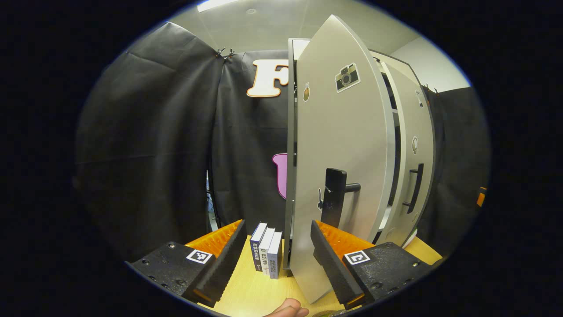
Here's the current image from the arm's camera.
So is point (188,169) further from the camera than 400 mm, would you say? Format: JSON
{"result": true}
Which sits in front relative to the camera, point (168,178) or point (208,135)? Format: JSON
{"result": "point (168,178)"}
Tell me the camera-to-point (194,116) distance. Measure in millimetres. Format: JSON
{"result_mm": 508}
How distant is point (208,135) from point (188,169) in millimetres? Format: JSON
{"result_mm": 219}
